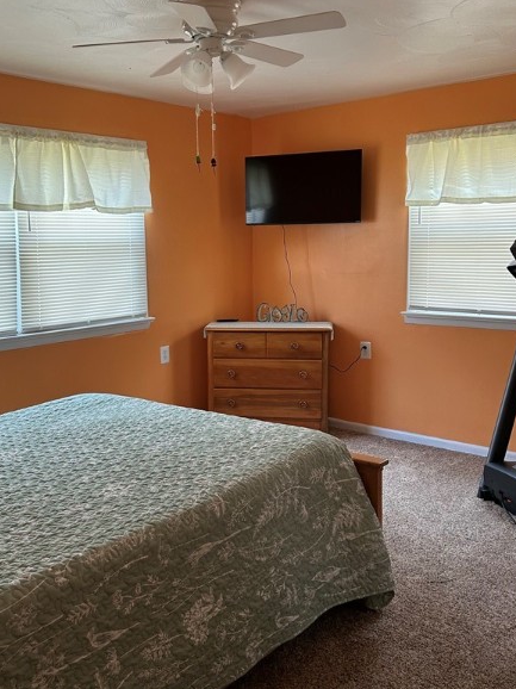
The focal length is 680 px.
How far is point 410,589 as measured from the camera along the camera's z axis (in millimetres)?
2894

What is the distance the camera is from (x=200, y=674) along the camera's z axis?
1953 mm

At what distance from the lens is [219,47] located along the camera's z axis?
2.78m

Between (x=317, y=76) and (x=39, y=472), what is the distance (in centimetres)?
293

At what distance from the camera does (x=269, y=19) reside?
297cm

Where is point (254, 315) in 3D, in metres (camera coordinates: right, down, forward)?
(-0.03, -0.24, 5.58)

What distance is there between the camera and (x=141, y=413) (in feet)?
10.1

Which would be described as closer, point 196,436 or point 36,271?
point 196,436

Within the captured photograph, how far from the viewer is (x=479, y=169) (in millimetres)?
4287

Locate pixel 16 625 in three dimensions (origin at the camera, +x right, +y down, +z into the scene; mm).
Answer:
(-555, 644, 1543)

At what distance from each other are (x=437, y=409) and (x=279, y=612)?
274 cm

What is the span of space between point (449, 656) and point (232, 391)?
267cm

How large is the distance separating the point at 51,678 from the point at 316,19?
2.20m

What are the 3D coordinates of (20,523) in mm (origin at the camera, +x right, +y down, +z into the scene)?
(-678, 512, 1917)

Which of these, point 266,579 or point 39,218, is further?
point 39,218

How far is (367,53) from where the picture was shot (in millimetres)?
3564

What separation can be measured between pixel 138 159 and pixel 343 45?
5.36ft

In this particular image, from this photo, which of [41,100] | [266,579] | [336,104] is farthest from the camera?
[336,104]

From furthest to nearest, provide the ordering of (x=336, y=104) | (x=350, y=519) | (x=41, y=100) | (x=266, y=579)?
1. (x=336, y=104)
2. (x=41, y=100)
3. (x=350, y=519)
4. (x=266, y=579)

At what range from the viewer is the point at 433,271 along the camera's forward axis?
15.2 feet

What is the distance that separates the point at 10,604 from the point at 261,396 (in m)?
3.32

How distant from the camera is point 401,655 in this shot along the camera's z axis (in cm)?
244

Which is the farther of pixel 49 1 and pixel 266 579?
pixel 49 1
